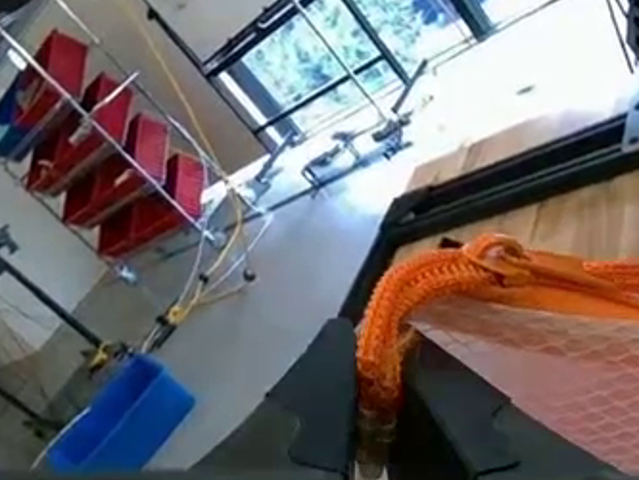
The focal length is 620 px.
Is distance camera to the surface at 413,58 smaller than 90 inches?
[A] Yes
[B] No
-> [B] No
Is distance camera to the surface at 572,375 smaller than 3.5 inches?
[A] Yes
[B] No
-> [B] No
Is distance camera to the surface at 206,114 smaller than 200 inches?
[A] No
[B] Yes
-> [B] Yes
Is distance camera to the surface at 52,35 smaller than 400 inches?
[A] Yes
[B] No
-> [A] Yes
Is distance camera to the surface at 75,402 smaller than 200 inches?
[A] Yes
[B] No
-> [A] Yes
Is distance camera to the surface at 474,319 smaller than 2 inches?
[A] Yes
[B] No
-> [B] No
